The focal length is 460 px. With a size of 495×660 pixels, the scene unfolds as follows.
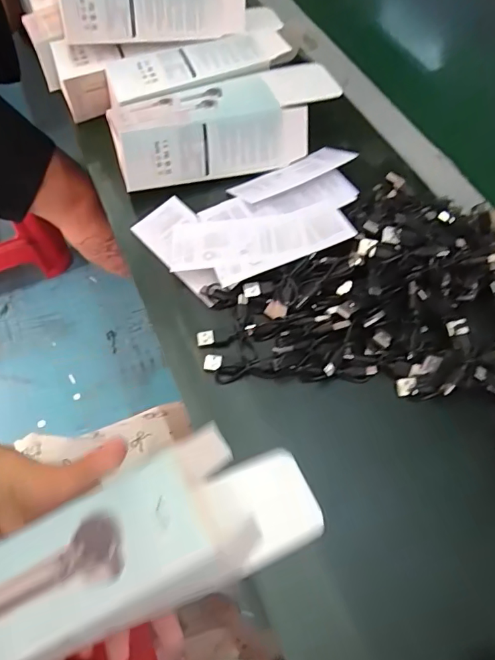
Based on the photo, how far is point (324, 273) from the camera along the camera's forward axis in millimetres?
396

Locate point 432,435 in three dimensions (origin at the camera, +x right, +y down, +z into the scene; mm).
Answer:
(137, 80, 366)

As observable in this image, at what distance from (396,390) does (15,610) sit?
0.293 m

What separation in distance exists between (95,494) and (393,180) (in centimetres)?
38.9

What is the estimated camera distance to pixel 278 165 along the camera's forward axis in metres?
0.483

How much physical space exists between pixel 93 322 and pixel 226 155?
0.871 meters

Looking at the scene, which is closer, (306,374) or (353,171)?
(306,374)

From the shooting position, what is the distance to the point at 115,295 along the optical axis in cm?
125.5

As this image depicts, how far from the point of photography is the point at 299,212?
16.71 inches

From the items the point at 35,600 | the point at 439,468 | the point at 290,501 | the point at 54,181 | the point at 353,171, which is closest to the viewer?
the point at 35,600

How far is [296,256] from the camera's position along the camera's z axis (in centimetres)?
39.3

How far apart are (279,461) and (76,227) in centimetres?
78.1

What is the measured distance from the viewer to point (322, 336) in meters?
0.379

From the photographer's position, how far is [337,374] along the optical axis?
373mm

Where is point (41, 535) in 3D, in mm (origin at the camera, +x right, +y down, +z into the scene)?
(-116, 115, 249)

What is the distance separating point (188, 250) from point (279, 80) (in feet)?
0.685

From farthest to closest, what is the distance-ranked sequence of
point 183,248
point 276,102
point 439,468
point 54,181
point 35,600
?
point 54,181 > point 276,102 > point 183,248 > point 439,468 > point 35,600

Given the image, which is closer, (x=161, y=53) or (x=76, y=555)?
(x=76, y=555)

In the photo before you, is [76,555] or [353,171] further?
[353,171]

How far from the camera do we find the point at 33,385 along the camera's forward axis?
112.5 cm

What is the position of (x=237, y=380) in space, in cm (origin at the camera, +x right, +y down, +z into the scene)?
(-0.9, 4.0, 37.3)

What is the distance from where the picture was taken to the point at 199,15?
47.6cm

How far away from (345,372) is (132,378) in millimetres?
902
